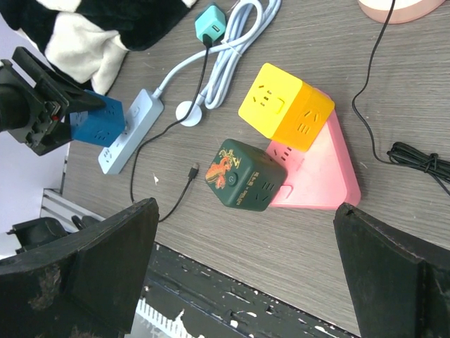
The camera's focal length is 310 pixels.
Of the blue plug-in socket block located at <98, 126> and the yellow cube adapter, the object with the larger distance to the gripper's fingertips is the blue plug-in socket block.
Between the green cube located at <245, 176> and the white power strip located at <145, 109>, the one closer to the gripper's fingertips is the green cube.
